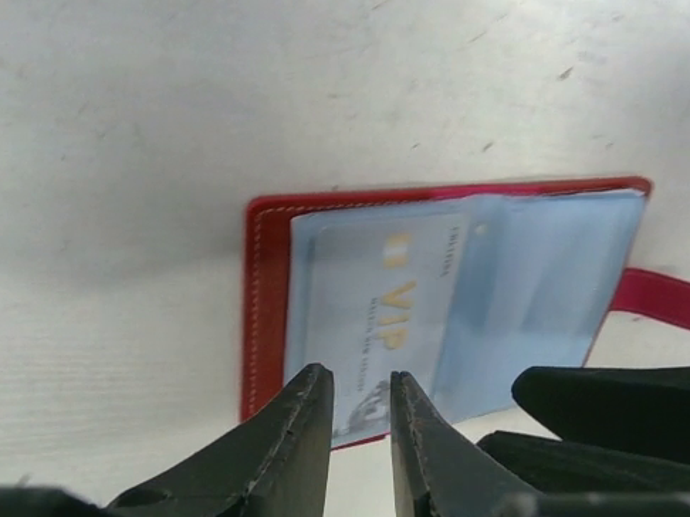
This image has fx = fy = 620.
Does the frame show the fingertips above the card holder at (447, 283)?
No
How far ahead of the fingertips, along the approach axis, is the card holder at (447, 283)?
Roughly 61mm
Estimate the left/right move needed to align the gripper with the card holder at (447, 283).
Right by 28mm
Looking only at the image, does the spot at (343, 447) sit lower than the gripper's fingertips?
Yes
